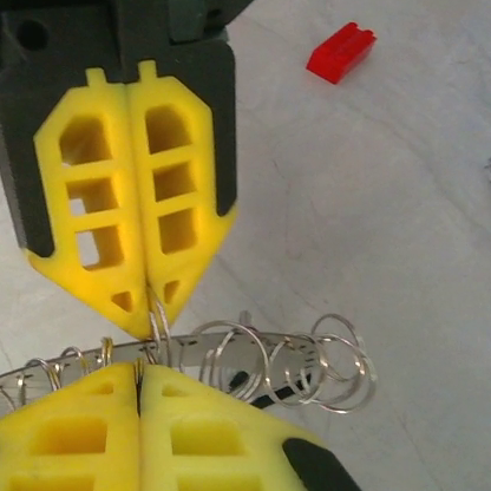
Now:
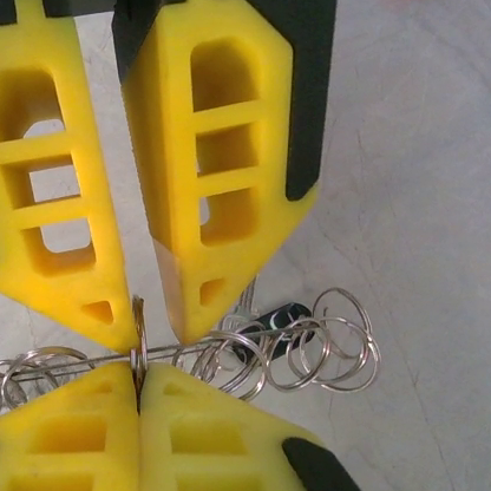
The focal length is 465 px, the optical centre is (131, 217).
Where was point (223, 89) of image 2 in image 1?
[165, 145]
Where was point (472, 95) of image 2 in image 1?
[403, 158]
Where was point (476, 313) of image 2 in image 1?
[447, 350]
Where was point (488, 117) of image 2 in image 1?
[420, 175]
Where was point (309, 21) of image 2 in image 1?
[215, 89]
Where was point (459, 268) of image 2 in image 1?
[423, 310]
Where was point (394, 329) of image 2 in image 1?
[375, 374]
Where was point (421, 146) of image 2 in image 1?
[368, 205]
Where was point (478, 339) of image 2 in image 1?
[454, 375]
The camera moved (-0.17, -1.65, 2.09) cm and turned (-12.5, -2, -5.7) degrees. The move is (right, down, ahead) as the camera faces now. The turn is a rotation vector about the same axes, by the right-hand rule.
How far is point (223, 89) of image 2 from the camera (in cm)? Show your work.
Same point in image 1: (165, 145)
Lens distortion: small
Without the rotation = (165, 145) rotated by (12.5, 2, 5.7) degrees = (197, 40)
Shift in y = 40 - 89 = -49 px
Pixels from centre = 40 - 217 = -177 px
Depth = (focal length · move down - pixels from centre · move ahead) / shift = (465 · (-1.65) - (-177) · 2.09) / (-49) = (-767.25 - (-369.93)) / (-49) = -397.32 / (-49) = 8.1 cm
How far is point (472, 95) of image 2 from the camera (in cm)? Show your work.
Same point in image 1: (403, 158)
Lens distortion: too large to triangulate
Depth by eye ≈ 31.6 cm
